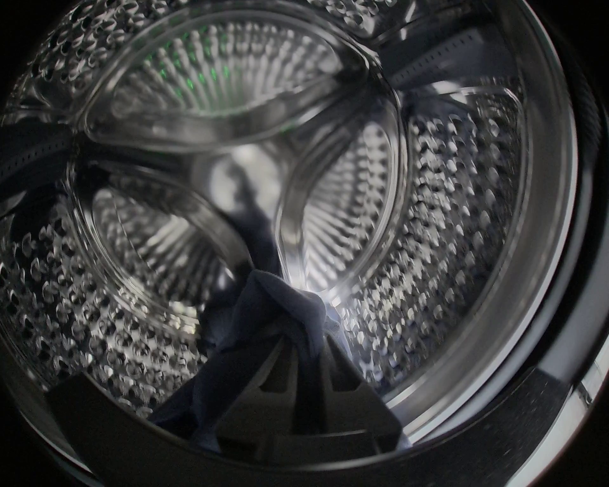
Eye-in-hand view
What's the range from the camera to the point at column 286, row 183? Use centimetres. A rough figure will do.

17 cm

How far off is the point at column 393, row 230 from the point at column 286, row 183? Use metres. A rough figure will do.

0.22 m

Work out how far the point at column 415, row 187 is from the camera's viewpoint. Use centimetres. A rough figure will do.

24 cm

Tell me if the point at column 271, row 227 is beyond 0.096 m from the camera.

yes

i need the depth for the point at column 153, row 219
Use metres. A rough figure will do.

0.15 m

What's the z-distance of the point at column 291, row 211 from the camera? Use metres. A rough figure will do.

0.19 m

